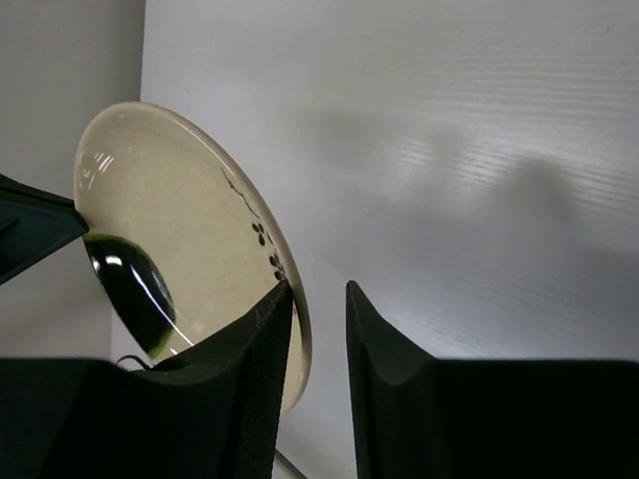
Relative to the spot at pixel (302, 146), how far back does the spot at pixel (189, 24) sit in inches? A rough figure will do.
5 inches
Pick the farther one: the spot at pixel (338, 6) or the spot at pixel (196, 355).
the spot at pixel (338, 6)
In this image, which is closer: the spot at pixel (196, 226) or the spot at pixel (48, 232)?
the spot at pixel (196, 226)
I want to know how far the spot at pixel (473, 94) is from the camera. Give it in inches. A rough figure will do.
12 inches
